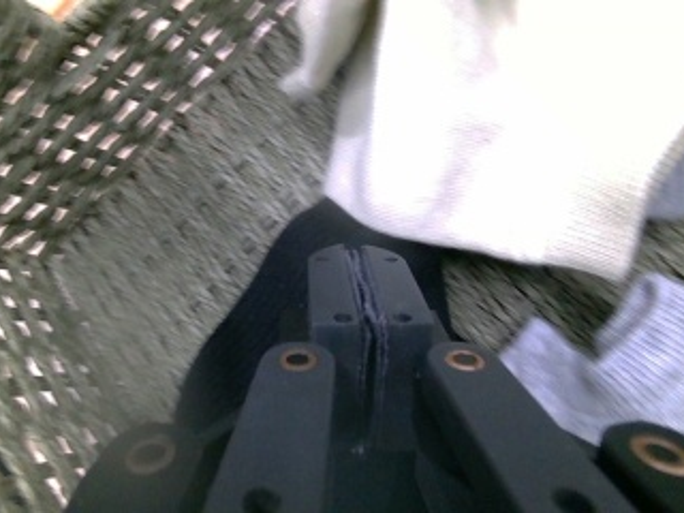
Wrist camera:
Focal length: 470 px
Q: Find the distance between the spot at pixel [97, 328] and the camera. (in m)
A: 0.178 m
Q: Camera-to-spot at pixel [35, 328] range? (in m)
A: 0.155 m
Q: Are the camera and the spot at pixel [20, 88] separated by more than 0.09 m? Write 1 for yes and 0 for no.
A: 1
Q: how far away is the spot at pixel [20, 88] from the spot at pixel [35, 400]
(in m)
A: 0.092 m
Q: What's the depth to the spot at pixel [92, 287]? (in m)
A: 0.180 m
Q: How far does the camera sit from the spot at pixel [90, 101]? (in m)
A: 0.142 m
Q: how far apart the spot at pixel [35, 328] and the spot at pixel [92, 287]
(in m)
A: 0.029 m
